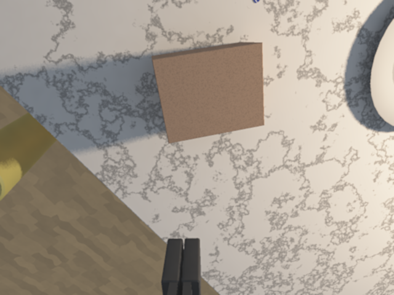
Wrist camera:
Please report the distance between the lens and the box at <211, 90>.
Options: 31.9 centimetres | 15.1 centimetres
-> 31.9 centimetres
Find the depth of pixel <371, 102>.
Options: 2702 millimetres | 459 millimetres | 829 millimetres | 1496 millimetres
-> 459 millimetres
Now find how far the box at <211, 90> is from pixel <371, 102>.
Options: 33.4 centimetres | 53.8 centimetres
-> 33.4 centimetres
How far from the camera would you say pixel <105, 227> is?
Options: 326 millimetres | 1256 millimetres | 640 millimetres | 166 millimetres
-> 1256 millimetres
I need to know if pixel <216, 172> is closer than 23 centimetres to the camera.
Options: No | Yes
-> No
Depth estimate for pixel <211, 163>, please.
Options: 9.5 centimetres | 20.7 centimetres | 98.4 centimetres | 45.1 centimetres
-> 45.1 centimetres
